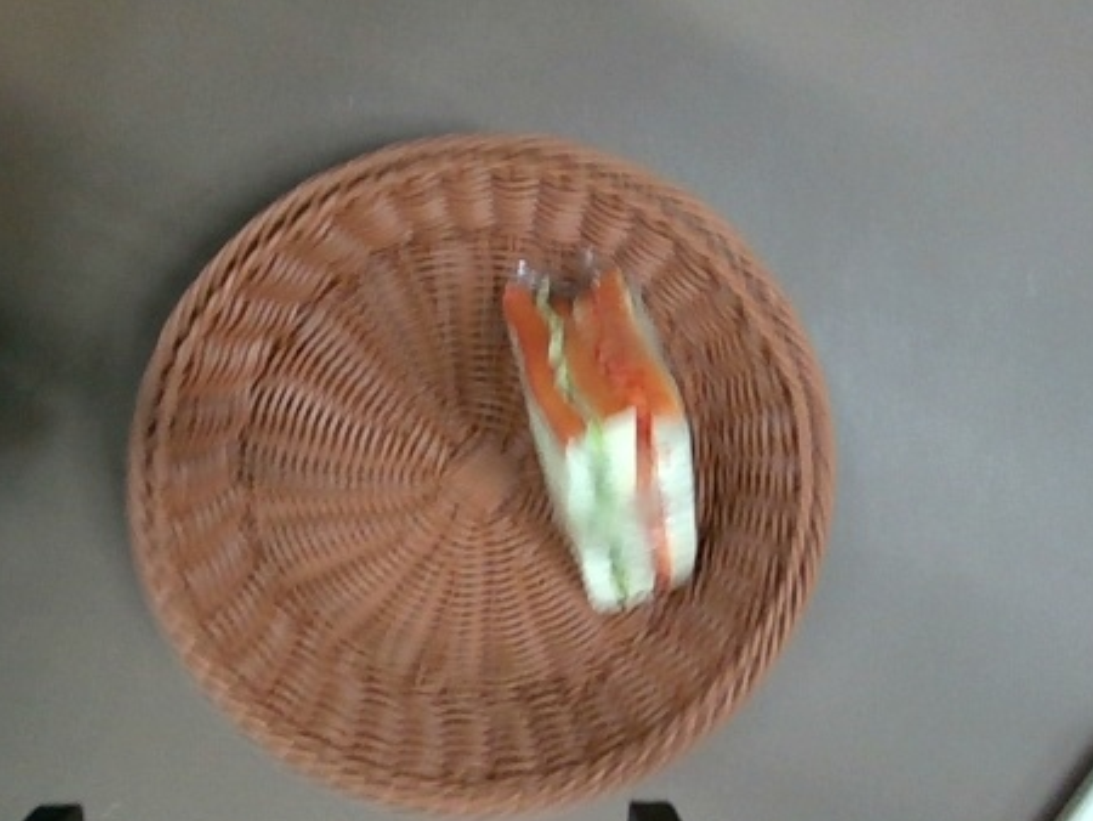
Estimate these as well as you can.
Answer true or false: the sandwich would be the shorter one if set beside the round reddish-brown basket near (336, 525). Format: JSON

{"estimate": "true"}

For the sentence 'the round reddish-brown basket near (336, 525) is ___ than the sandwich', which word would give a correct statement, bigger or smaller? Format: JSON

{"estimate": "bigger"}

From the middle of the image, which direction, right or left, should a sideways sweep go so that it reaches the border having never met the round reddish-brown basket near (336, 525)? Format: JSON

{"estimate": "right"}

